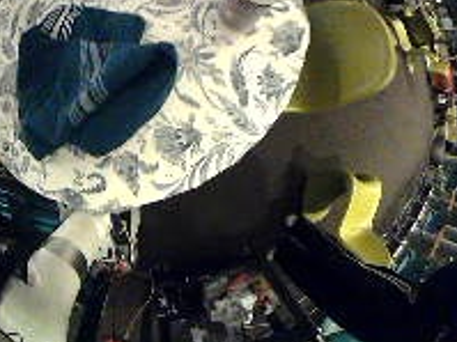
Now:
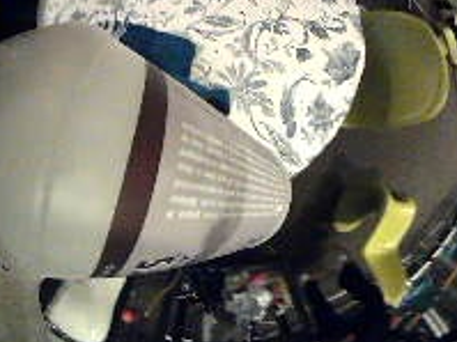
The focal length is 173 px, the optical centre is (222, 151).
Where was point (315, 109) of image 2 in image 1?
[265, 78]
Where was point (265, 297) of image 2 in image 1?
[249, 299]
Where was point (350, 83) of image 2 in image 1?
[296, 55]
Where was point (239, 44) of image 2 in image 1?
[188, 21]
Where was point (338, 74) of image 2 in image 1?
[284, 47]
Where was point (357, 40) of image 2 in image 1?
[300, 18]
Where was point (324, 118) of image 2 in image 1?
[275, 86]
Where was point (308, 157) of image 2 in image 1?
[265, 125]
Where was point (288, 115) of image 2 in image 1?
[239, 84]
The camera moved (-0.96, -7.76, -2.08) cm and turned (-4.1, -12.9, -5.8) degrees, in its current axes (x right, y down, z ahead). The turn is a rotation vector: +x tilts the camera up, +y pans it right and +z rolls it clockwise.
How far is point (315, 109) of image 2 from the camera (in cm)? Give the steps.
Match in image 1: (265, 78)
Lens distortion: too large to triangulate
Depth by eye ≈ 32.4 cm
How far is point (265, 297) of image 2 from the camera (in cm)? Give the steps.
Match in image 1: (249, 299)
Lens distortion: too large to triangulate
Depth by eye ≈ 94.2 cm
